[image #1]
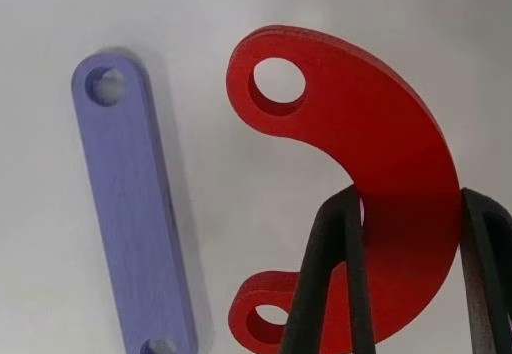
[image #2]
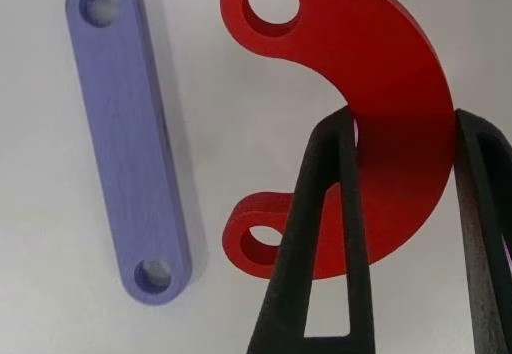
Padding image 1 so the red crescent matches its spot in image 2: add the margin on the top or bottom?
bottom
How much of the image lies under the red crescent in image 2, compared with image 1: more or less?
more
